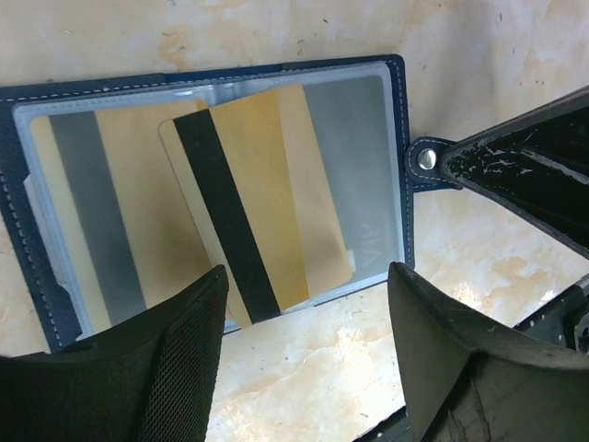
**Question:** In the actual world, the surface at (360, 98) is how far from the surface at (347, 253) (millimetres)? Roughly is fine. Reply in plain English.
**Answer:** The real-world distance between the surface at (360, 98) and the surface at (347, 253) is approximately 68 mm.

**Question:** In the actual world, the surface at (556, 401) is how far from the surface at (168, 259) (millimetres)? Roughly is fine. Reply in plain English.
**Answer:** The real-world distance between the surface at (556, 401) and the surface at (168, 259) is approximately 133 mm.

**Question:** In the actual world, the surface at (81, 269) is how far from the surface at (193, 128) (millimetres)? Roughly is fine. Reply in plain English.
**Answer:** The real-world distance between the surface at (81, 269) and the surface at (193, 128) is approximately 64 mm.

